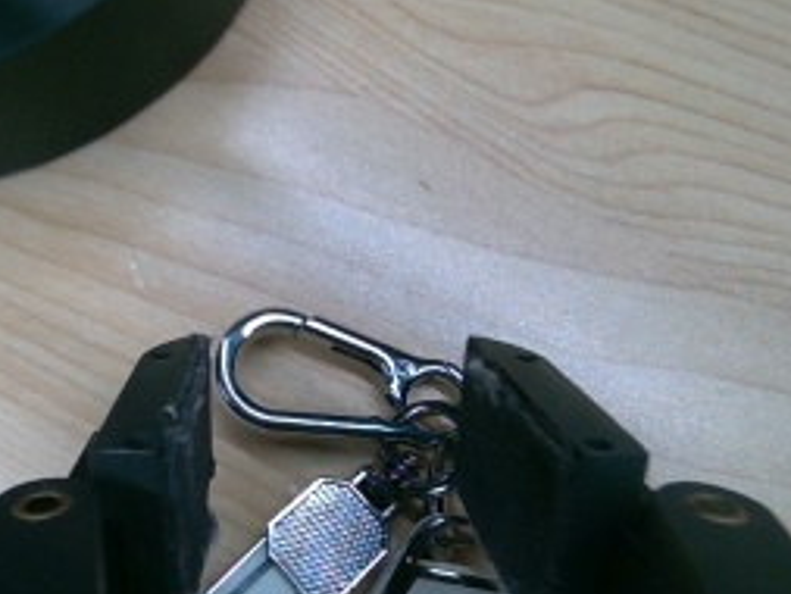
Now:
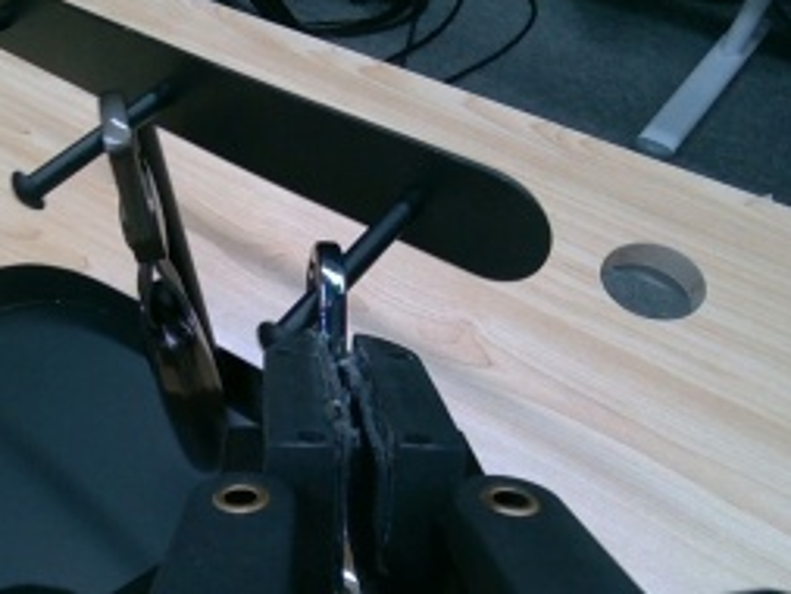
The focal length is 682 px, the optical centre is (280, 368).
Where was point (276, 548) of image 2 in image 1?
on the gripper
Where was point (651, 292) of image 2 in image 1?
out of view
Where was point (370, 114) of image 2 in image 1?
out of view
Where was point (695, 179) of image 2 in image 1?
out of view
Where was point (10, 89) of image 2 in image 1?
out of view
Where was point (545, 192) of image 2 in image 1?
out of view
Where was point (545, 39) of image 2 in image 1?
out of view
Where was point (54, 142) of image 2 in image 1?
out of view
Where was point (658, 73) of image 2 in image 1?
out of view
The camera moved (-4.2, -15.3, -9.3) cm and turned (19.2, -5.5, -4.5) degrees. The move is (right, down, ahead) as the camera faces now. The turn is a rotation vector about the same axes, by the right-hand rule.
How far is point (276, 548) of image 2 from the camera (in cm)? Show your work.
Same point in image 1: it moves with the camera, so can't triangulate
Estimated depth ≈ 6.5 cm
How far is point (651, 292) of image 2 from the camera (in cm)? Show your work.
Same point in image 1: out of view, so can't triangulate
Estimated depth ≈ 35.1 cm
